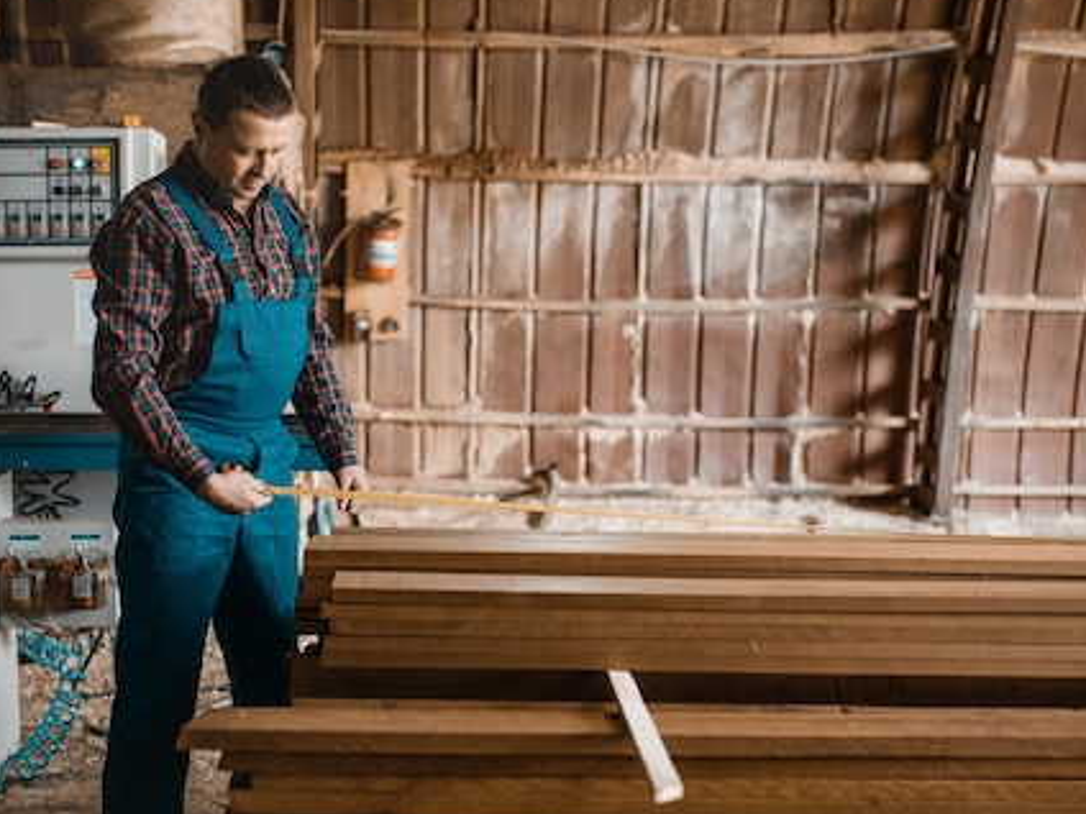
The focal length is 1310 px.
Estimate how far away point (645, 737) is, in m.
1.70
